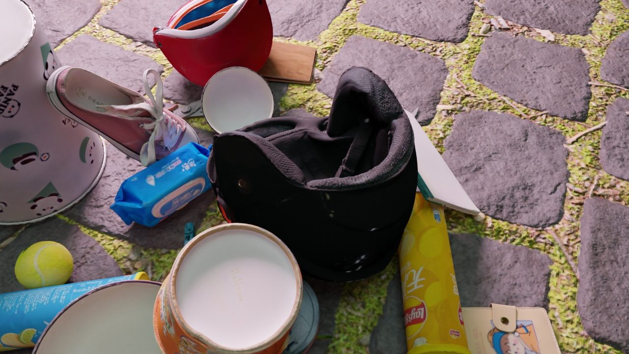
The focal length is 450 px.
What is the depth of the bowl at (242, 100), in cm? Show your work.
Opposite edges: (201, 100), (274, 100)
Real span ≈ 12.1 cm
Span in the image = 274 - 201 = 73 px
Distance = focal length · real span / span in the image = 450 · 12.1 / 73 = 74.6 cm
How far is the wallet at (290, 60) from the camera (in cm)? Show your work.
Opposite edges: (258, 71), (312, 78)
Real span ≈ 10.5 cm
Span in the image = √((312 - 258)² + (78 - 71)²) = 54 px
Distance = focal length · real span / span in the image = 450 · 10.5 / 54 = 87.5 cm
